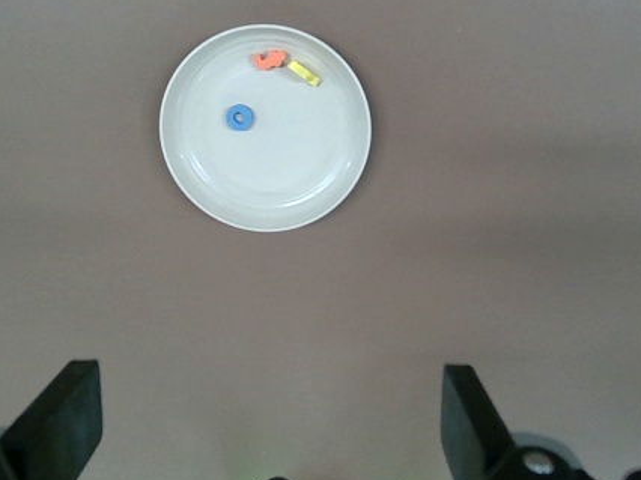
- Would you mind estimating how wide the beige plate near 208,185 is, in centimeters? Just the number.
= 19.8
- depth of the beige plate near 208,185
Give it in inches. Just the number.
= 22.8
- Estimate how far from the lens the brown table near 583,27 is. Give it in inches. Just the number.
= 21.3
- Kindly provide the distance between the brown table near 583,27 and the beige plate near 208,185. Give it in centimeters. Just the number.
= 38.7
